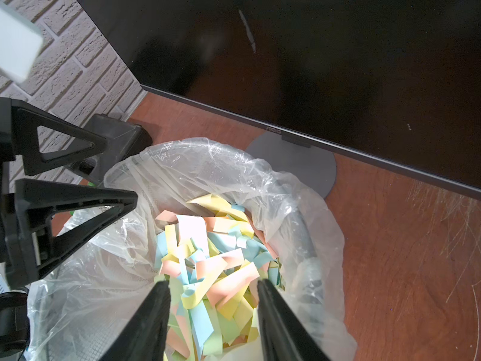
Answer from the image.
What's the fingertip-to-target distance if the target is the pale yellow sticky note at (x=192, y=296)? Answer: roughly 6.7 in
